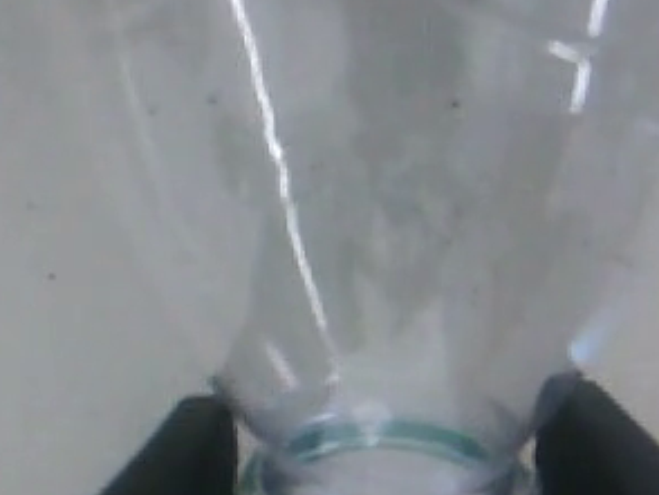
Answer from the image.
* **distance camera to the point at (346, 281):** 148 mm
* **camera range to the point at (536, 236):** 145 mm
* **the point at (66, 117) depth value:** 144 mm
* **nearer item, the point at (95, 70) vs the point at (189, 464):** The point at (189, 464)
